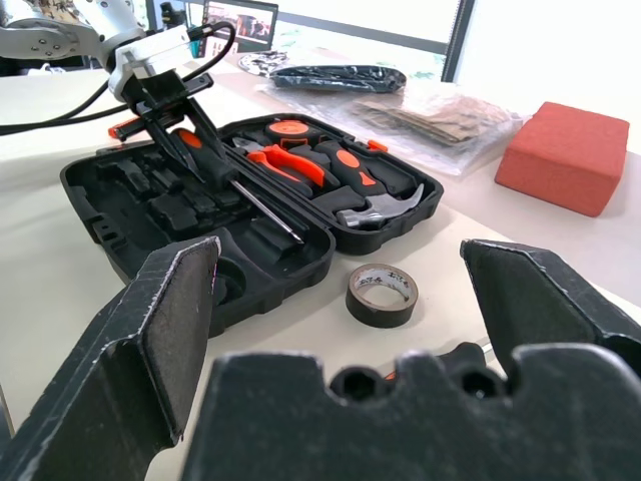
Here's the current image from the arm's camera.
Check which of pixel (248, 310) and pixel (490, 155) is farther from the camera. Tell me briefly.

Probably pixel (490, 155).

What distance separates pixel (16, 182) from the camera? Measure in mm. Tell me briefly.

385 mm, roughly.

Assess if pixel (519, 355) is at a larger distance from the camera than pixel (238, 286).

Nope

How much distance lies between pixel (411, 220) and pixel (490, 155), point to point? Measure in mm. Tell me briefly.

Around 258 mm.

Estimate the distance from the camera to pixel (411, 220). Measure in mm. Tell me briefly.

347 mm.

